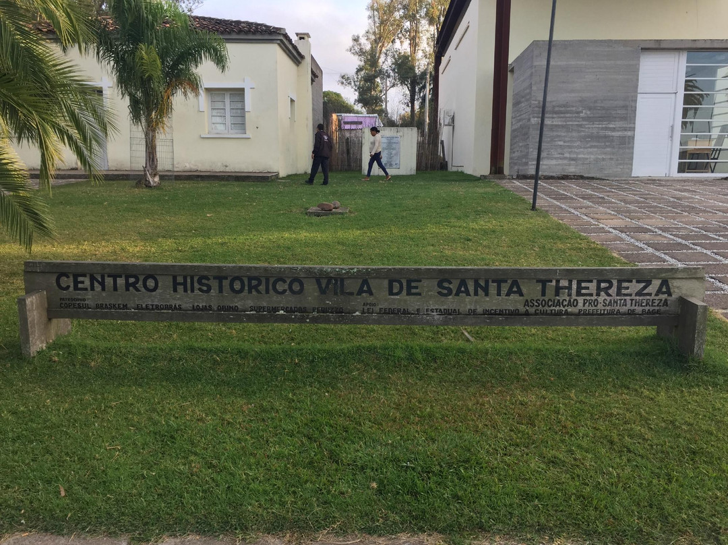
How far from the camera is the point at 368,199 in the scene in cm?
1152

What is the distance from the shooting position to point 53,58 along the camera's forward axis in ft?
15.0

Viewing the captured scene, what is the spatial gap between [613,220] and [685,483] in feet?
22.8

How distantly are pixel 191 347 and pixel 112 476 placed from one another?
5.18 feet

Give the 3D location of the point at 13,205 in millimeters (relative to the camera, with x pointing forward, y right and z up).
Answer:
(4086, -2475, 474)

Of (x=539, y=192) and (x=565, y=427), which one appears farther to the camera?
(x=539, y=192)

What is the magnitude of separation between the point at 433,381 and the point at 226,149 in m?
15.8

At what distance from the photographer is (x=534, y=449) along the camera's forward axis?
2.93m

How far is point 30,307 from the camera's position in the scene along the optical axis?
3787 millimetres

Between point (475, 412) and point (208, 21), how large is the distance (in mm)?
18510

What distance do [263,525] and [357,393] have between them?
1.26m

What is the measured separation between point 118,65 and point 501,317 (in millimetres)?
12073

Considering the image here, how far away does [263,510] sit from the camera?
2475mm

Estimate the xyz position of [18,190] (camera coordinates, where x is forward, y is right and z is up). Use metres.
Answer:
(4.14, -2.47, 0.59)

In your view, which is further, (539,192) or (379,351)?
(539,192)

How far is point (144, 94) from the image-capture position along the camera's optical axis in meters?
13.1

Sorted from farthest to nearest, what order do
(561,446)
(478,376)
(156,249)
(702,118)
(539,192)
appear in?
1. (702,118)
2. (539,192)
3. (156,249)
4. (478,376)
5. (561,446)

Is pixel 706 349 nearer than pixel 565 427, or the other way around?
pixel 565 427

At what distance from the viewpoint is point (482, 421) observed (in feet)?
10.5

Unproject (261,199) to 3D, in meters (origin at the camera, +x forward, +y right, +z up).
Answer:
(11.39, -2.01, 1.43)

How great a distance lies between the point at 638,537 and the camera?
91.5 inches

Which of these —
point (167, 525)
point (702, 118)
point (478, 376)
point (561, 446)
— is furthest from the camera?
point (702, 118)

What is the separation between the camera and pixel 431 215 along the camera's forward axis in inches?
361
